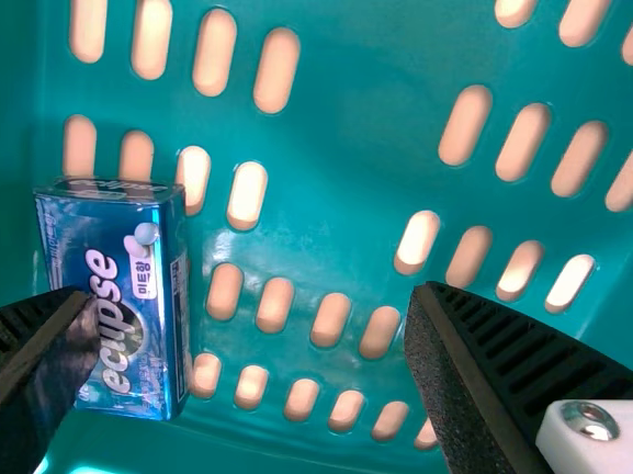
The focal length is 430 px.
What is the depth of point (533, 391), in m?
0.07
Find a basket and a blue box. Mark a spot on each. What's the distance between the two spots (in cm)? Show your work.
Basket: at (365, 150), depth ≈ 12.6 cm
Blue box: at (112, 235), depth ≈ 11.9 cm
Offset in the image plane ≈ 7.6 cm
Depth offset = 12.6 − 11.9 = 0.7 cm
Distance = √(offset in the image plane² + depth offset²) = √(7.6² + 0.7²) = 7.6 cm
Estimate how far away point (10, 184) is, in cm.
12.7
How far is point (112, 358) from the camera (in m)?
0.13
